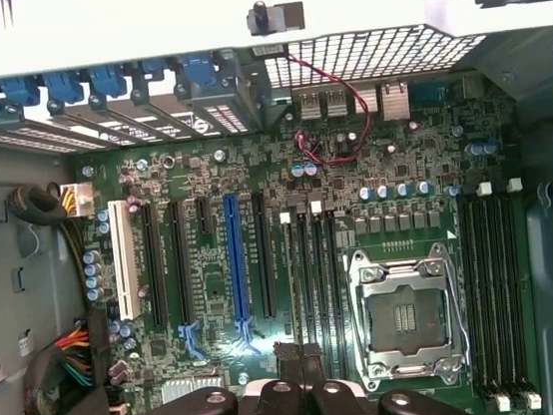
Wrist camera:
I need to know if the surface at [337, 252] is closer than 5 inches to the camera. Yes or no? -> no
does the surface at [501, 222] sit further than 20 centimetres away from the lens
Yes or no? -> yes
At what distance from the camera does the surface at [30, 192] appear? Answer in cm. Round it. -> 24
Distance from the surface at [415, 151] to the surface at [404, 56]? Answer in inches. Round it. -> 3
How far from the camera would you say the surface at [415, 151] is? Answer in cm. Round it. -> 28
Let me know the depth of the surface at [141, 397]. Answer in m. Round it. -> 0.30
